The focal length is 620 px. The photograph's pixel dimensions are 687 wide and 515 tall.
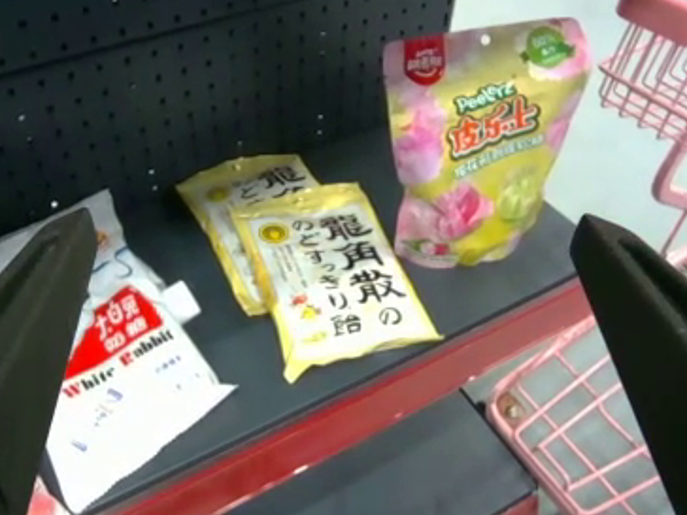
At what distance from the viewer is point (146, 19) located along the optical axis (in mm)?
506

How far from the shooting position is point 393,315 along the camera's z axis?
1.673 ft

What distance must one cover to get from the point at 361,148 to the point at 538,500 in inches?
21.76

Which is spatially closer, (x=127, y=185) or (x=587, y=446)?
(x=127, y=185)

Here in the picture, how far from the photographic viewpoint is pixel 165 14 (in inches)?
20.11

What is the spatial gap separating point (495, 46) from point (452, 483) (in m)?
0.595

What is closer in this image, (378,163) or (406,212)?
(406,212)

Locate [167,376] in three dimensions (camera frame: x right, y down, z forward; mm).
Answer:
(-132, 89, 447)

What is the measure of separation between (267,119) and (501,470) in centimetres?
57.9

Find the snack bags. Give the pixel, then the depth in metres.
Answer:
[340, 280], 0.522 metres

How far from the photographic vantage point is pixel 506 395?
914 mm

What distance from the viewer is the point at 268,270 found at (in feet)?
1.709

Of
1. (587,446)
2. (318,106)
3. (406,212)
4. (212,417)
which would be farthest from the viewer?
(587,446)

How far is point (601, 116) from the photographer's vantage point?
159.5 cm

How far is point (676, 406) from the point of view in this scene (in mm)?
98

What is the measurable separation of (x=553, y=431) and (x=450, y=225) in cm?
54.1

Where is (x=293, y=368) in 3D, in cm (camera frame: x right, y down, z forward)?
(-4.0, 8.7, 47.5)

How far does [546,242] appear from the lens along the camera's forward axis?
60.2 centimetres
